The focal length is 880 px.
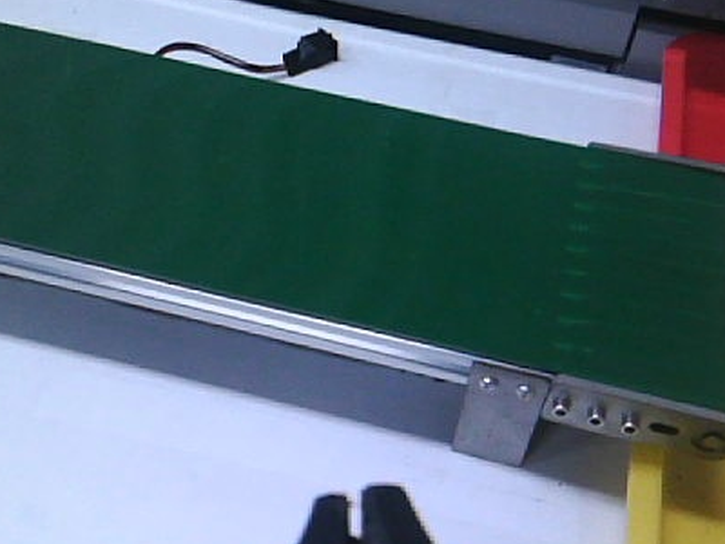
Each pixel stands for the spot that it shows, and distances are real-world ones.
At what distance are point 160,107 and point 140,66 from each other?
0.037 metres

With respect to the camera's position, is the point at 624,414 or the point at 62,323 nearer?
the point at 624,414

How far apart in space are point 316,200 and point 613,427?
0.563 ft

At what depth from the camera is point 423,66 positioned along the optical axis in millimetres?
624

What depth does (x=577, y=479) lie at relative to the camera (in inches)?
16.24

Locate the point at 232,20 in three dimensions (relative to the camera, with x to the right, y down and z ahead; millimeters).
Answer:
(-93, -179, 649)

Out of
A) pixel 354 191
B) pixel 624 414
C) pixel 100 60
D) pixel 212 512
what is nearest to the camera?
pixel 624 414

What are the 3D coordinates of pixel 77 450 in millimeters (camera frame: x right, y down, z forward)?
(-133, 83, 411)

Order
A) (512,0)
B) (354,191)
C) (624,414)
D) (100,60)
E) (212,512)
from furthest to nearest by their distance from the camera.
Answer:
(512,0) > (100,60) > (354,191) > (212,512) > (624,414)

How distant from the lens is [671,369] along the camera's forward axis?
37.0cm

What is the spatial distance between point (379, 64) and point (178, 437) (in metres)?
0.318

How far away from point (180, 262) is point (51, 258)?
0.186 feet

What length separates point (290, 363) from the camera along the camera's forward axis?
450mm

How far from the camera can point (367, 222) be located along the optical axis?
42.0cm

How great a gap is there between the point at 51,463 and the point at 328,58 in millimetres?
338

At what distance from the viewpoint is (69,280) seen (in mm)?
404

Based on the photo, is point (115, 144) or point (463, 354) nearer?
point (463, 354)

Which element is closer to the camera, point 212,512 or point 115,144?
point 212,512

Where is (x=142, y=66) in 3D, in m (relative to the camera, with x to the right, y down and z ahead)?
(-0.119, -0.111, 0.489)

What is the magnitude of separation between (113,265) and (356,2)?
35.0cm

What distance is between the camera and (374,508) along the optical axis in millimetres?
106

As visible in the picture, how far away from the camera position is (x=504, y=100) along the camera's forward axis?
0.602m

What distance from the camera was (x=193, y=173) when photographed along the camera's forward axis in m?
0.435
